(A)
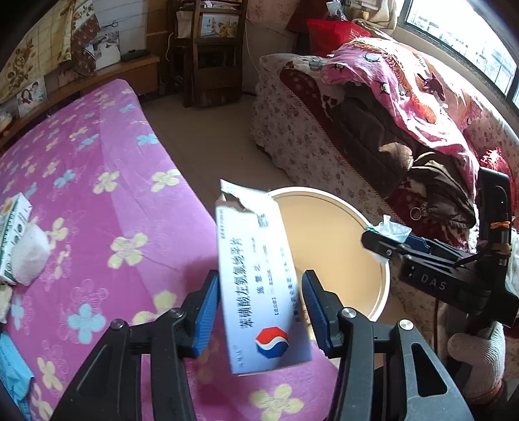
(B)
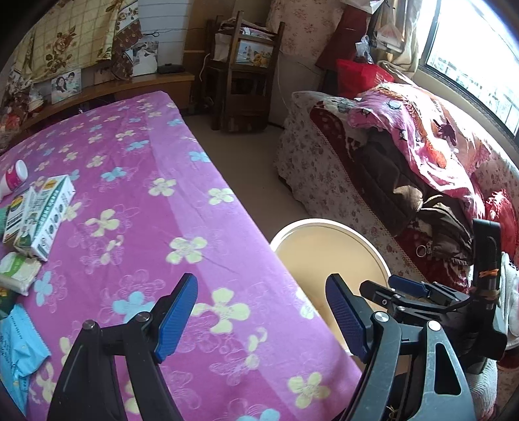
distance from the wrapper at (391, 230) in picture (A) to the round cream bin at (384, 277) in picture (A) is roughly 149 mm
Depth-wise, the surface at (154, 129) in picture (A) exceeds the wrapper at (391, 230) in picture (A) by 835 mm.
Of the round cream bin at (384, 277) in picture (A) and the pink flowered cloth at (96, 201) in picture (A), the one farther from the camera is the round cream bin.
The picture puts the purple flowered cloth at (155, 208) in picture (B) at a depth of 222 mm.
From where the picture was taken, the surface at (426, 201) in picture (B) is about 451 mm away.
